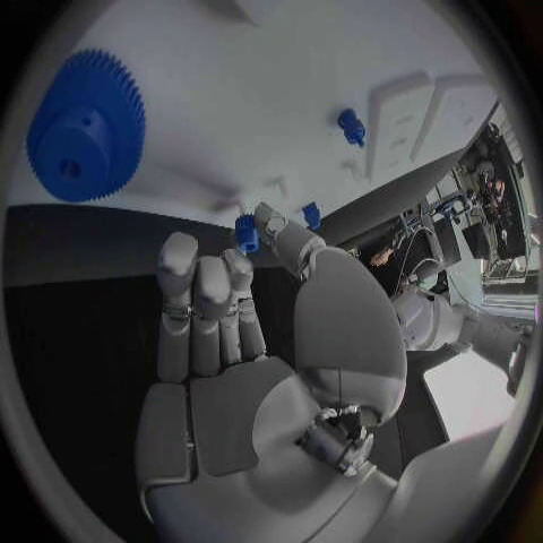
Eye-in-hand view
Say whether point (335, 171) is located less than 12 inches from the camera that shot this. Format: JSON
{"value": true}
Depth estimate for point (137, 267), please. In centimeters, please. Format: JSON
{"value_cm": 17.8}
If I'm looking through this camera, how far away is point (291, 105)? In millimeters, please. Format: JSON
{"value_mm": 67}
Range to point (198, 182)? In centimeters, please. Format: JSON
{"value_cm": 10.0}
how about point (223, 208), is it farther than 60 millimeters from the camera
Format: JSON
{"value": true}
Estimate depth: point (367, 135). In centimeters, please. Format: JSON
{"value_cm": 9.3}
